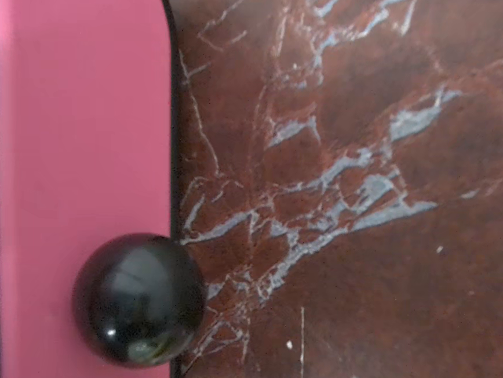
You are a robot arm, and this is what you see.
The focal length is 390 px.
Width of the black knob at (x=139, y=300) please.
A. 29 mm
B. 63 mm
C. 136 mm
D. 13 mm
A. 29 mm
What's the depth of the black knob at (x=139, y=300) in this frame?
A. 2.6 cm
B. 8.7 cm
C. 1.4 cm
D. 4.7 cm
B. 8.7 cm
